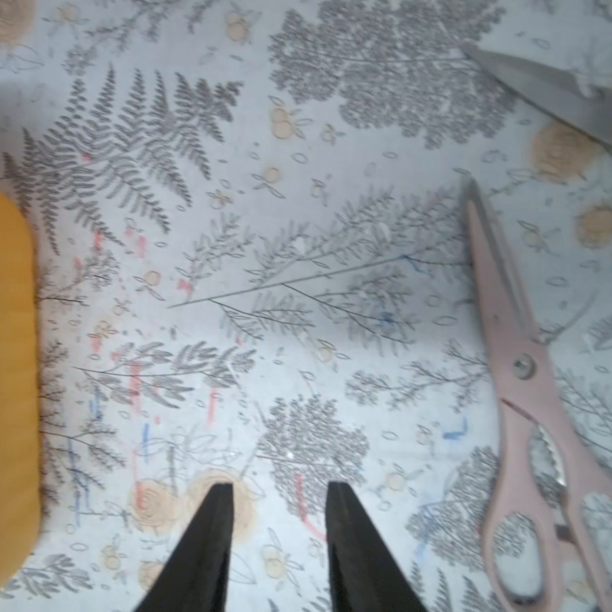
<question>At which pixel can you see the pink scissors, and how far away, in mm? Answer "n/a" if you can't see it.</question>
<answer>column 530, row 381, 164 mm</answer>
